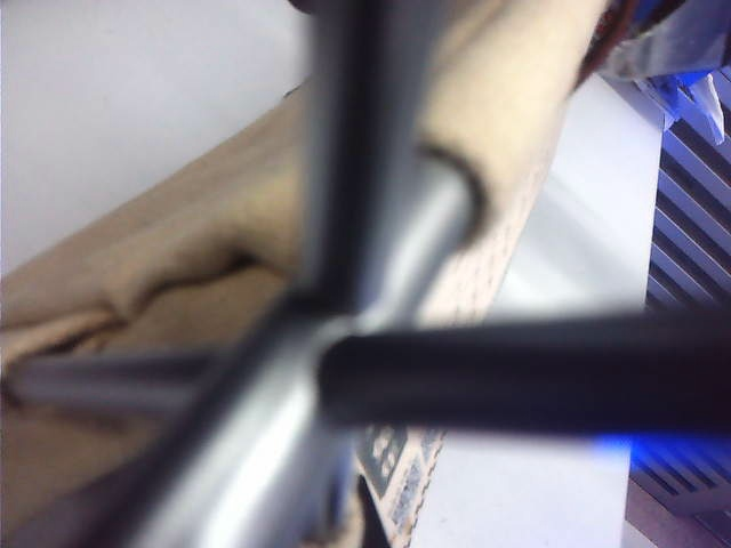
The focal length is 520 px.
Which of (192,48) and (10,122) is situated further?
(192,48)

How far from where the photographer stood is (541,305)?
0.28 m

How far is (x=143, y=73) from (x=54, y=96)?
3.8 centimetres

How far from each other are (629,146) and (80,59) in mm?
407

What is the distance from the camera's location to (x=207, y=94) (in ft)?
0.75

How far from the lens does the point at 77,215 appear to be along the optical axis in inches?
6.85

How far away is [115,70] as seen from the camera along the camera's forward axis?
210mm

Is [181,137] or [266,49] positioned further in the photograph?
[266,49]

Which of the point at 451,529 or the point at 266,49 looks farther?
the point at 266,49

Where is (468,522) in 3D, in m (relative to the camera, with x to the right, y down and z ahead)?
(0.035, 0.093, 0.195)

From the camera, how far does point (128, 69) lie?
21.4 centimetres

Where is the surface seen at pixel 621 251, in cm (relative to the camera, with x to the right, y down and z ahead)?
(16.7, -1.6, 35.2)

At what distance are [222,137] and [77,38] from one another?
66 mm

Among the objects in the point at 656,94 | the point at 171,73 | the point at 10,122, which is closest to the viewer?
the point at 10,122

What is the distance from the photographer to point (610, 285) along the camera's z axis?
12.78 inches

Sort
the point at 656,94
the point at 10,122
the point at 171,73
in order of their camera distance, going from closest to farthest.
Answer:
the point at 10,122 < the point at 171,73 < the point at 656,94

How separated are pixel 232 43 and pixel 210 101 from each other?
1.69 inches

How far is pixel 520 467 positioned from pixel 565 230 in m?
0.17

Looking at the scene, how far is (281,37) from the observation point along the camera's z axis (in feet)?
0.90

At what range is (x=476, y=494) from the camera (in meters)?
0.20

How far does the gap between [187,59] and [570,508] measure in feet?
0.85

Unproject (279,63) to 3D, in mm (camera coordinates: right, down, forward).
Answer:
(-49, -107, 264)

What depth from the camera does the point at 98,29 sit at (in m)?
0.22
